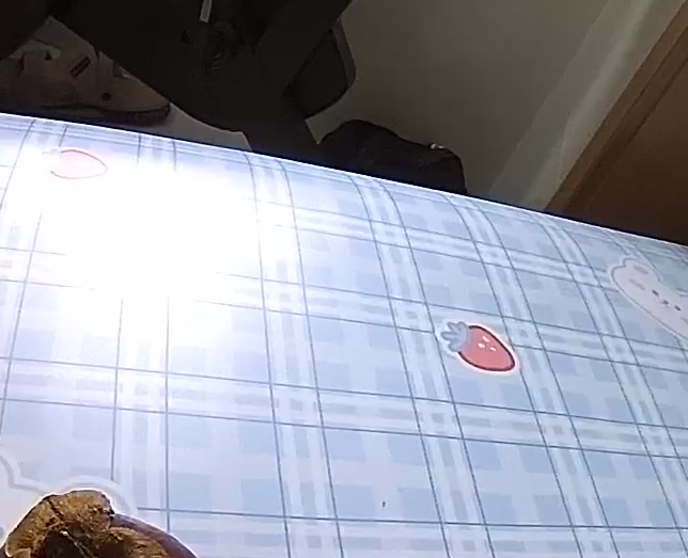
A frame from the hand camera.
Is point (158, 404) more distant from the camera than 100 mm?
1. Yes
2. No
1
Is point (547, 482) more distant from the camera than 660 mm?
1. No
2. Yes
1
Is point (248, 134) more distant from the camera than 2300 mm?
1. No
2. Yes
1
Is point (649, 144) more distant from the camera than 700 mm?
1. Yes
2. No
2
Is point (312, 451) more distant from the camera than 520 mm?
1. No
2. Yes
1
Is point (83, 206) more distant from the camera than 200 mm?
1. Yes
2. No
1
